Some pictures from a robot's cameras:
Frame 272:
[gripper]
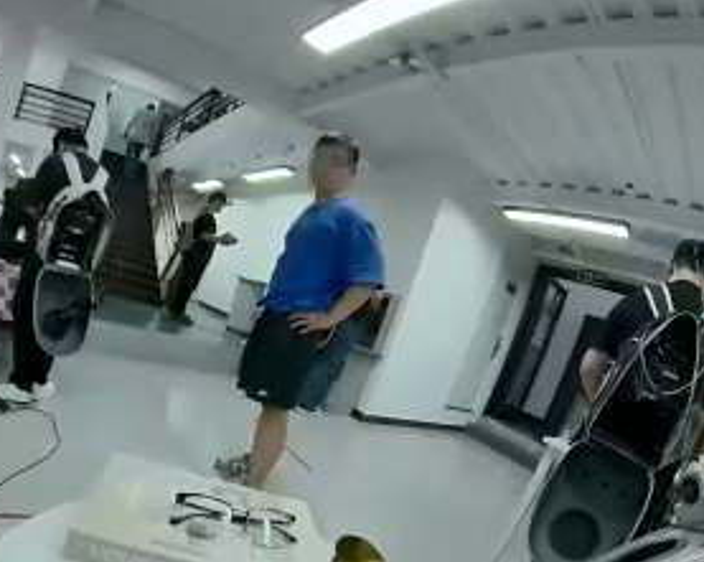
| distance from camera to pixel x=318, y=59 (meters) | 3.23 |
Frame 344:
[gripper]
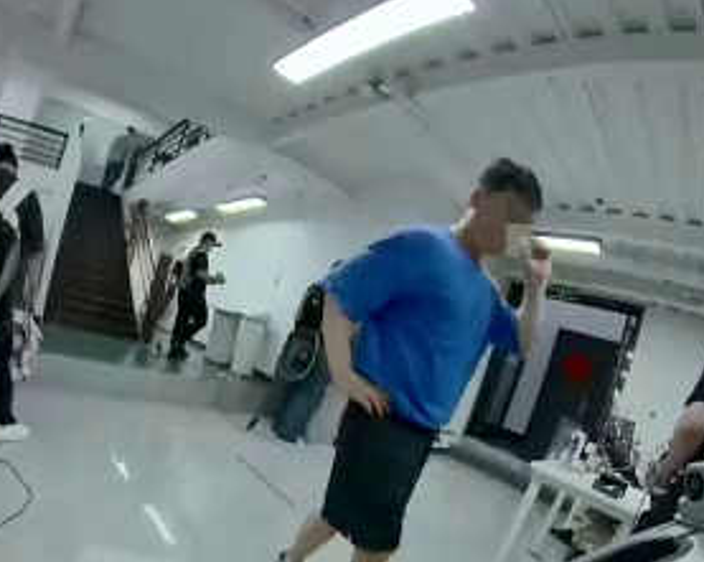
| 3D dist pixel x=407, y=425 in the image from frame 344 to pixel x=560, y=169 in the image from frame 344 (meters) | 3.06 |
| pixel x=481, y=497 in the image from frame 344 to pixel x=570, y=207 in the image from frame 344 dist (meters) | 2.99 |
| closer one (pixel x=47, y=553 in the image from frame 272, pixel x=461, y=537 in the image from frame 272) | pixel x=47, y=553 in the image from frame 272 |
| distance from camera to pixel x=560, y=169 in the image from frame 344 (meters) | 3.29 |
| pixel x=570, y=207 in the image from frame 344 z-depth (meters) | 3.81 |
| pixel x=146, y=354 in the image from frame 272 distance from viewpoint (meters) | 3.18 |
